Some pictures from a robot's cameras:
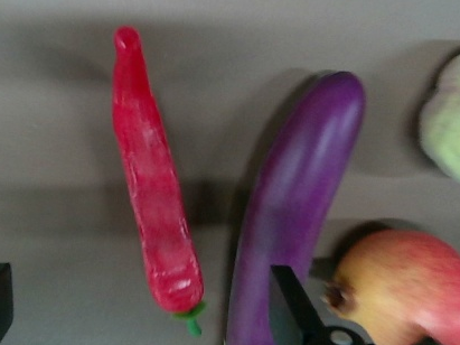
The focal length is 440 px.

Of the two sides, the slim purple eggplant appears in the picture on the right.
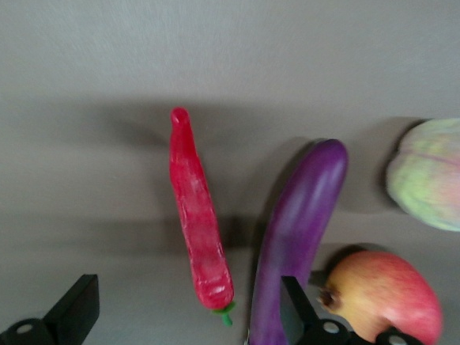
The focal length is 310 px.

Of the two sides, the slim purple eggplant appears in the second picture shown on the right.
